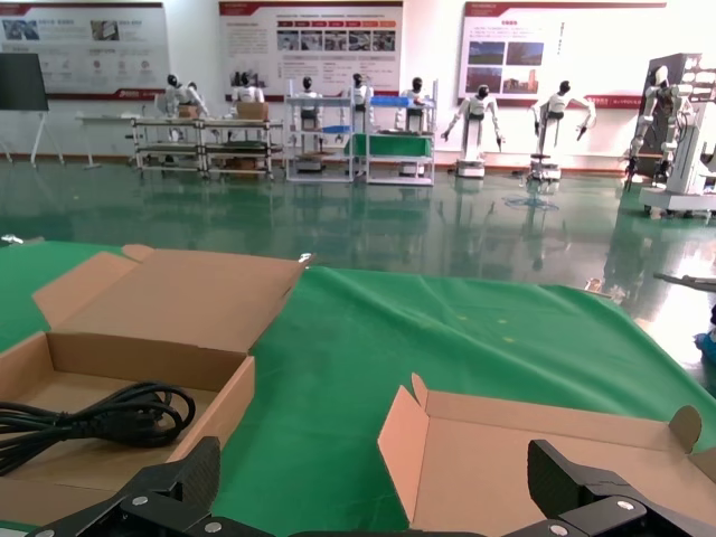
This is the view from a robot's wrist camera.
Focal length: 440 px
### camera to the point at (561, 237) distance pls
~3.13m

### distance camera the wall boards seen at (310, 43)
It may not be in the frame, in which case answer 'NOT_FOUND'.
~4.48m

